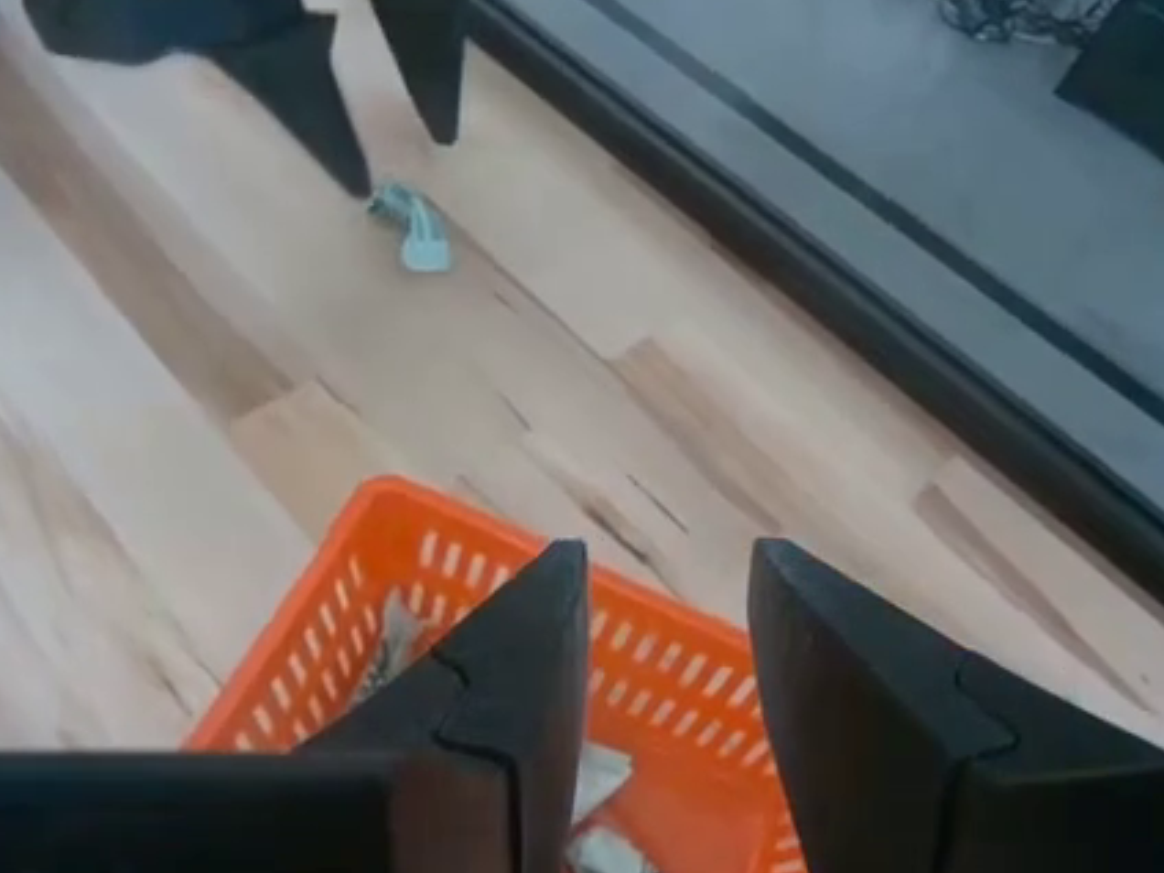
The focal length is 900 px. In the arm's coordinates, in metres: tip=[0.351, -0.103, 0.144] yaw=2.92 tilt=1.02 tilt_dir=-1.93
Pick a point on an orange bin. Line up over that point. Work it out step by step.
Orange bin: at (701, 813)
Going straight down, the gripper lands at: (495, 848)
Offset right in the picture ≈ 0.057 m
Offset up in the picture ≈ 0.011 m
Picture right, in the arm's axes = (cos(yaw), sin(yaw)) = (cos(2.92), sin(2.92)) = (-0.976, 0.220)
Picture up, in the arm's axes = (-sin(yaw), cos(yaw)) = (-0.220, -0.976)
Move = offset right · picture right + offset up · picture up = 0.057 · (-0.976, 0.220) + 0.011 · (-0.220, -0.976) = (-0.058, 0.002) m
New position = tip + move = (0.351, -0.103) + (-0.058, 0.002) = (0.293, -0.101) m
Distance to move = √((-0.058)² + 0.002²) = 0.058 m
Lined up already (within 0.02 m)? 0.058 ≥ 0.02, so no
